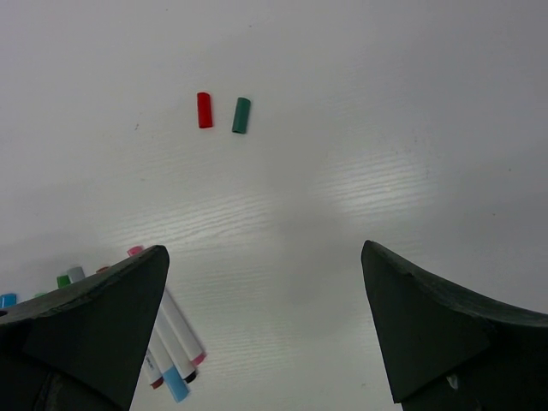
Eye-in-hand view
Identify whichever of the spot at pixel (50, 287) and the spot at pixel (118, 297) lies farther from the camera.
the spot at pixel (50, 287)
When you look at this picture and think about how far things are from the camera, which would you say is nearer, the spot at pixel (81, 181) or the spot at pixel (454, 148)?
the spot at pixel (454, 148)
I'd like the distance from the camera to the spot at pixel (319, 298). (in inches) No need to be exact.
12 inches
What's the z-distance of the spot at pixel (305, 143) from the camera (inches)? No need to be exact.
12 inches
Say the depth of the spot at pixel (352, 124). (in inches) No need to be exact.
11 inches
